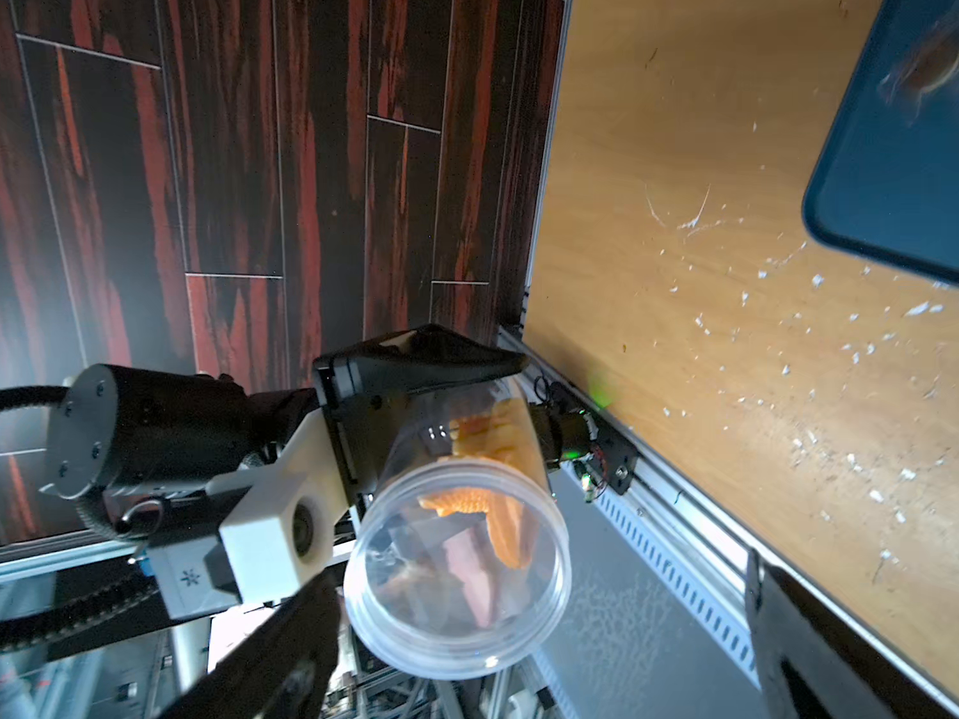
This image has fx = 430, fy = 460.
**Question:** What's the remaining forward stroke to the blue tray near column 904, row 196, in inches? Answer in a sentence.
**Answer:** Only counting the approach direction, the blue tray near column 904, row 196 is forward of the fingertip plane by 10.4 in.

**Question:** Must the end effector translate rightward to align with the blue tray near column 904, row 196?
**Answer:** yes

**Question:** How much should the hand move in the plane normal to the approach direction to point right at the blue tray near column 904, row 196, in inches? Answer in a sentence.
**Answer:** Aligning the claw with the blue tray near column 904, row 196 in the gripper's frame takes 10.3 in right and 1.6 in up.

